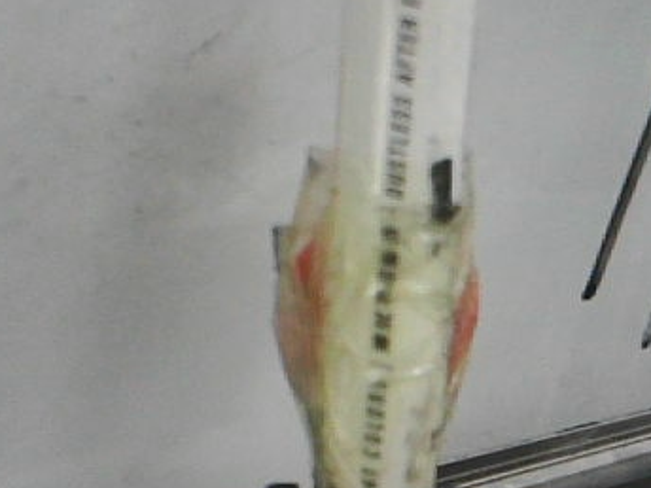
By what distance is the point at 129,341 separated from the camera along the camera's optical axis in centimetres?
15.2

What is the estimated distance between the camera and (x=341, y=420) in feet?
0.339

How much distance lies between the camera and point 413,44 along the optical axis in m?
0.087

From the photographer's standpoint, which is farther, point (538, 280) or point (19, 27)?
point (538, 280)

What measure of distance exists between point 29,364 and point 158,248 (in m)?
0.026

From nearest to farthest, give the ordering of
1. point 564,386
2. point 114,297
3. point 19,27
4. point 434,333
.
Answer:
point 434,333
point 19,27
point 114,297
point 564,386

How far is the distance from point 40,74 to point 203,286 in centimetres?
4.4

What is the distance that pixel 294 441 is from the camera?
0.598ft

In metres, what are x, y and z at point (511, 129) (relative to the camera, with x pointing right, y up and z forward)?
(0.034, 0.021, 0.169)

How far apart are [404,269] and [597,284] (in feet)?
0.388

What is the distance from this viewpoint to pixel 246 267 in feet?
0.512

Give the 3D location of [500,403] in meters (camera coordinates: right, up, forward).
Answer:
(0.040, -0.036, 0.207)

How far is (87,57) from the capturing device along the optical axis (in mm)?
128

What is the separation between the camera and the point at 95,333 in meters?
0.149

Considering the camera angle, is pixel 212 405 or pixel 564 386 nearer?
pixel 212 405

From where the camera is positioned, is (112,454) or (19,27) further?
(112,454)

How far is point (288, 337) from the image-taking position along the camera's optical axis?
0.113 meters

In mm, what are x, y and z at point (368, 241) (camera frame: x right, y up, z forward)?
(4, 0, 96)

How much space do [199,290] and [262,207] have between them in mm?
17

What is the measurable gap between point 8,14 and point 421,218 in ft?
0.202

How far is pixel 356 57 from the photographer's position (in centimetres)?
9.1

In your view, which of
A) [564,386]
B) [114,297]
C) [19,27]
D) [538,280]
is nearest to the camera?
[19,27]

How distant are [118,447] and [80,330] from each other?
2.7cm
